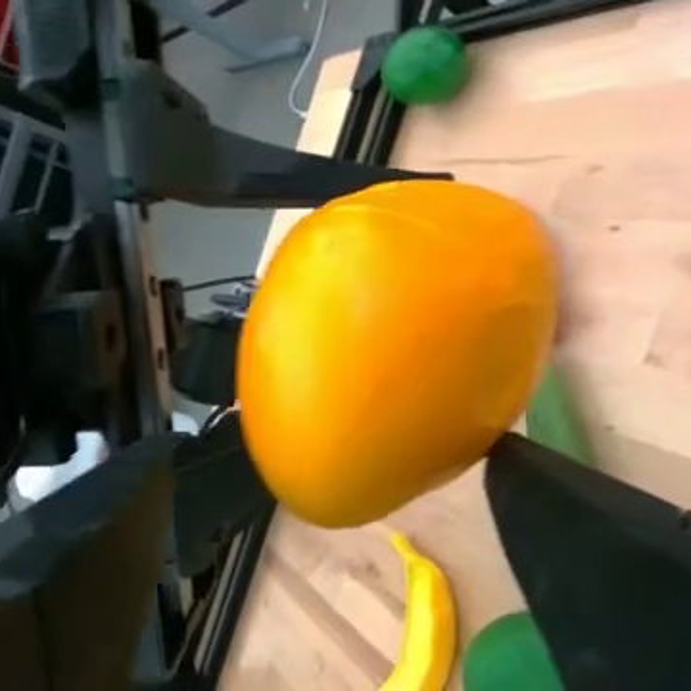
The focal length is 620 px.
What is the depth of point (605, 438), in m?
0.40
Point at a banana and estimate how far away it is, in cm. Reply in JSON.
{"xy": [428, 649], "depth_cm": 43.6}
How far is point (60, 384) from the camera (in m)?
0.14
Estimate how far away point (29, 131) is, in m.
3.82
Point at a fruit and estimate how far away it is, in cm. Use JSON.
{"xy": [400, 327], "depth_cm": 8.6}
